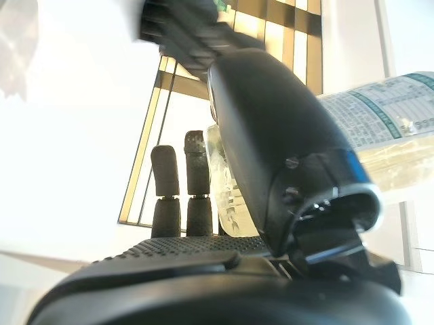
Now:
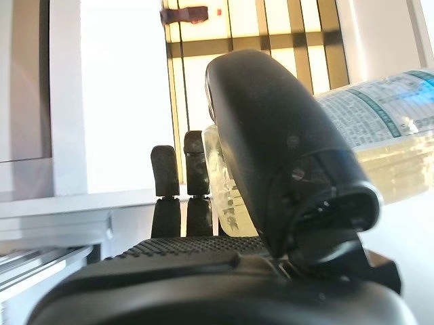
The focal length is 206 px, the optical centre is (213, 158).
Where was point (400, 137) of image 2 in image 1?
moved
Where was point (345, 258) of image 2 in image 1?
on the gripper
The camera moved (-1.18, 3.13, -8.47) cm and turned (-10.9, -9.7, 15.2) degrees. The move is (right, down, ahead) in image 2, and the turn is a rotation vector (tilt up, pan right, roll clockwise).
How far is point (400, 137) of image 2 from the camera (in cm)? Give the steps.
In image 1: it moved, so can't triangulate
Estimated depth ≈ 7.5 cm
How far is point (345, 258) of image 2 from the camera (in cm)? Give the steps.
In image 1: it moves with the camera, so can't triangulate
Estimated depth ≈ 4.6 cm
